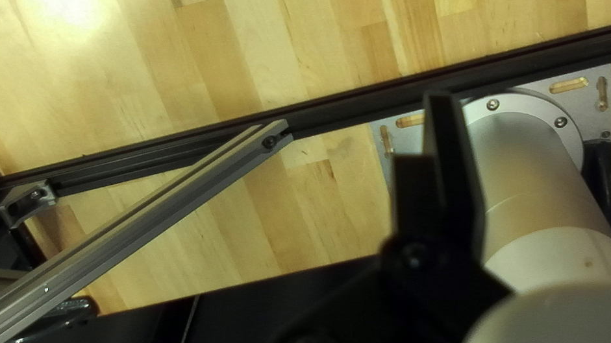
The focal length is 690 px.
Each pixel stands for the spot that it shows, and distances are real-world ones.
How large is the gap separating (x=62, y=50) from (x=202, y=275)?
223mm

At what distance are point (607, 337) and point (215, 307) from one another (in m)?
0.885

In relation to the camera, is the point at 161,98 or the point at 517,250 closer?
the point at 517,250

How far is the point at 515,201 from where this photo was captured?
1.321 ft

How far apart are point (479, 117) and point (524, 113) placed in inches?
1.30

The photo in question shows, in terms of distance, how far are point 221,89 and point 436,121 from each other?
1.305 ft

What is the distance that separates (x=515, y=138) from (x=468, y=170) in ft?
1.176

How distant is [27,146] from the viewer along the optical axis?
1.788ft

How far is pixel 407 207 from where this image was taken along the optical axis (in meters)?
0.119

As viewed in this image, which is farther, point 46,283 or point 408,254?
point 46,283

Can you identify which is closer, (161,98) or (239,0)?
(239,0)

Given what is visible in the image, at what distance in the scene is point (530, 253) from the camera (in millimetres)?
367

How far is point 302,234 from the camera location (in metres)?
0.582

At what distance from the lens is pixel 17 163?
554mm

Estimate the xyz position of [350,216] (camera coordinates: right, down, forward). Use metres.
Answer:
(0.039, 0.037, 0.571)

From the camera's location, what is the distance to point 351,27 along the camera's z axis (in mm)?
483

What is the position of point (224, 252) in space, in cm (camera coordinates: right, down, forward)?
(-6.7, 6.8, 59.5)

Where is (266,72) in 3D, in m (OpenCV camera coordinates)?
(-0.028, -0.073, 0.505)

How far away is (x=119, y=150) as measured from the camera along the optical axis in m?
0.543

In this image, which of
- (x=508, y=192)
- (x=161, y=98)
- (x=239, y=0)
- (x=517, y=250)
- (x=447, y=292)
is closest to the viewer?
(x=447, y=292)

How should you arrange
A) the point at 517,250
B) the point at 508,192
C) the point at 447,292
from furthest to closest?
the point at 508,192, the point at 517,250, the point at 447,292

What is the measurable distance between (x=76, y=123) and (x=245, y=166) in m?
0.142

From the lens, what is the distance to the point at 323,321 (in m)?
0.099
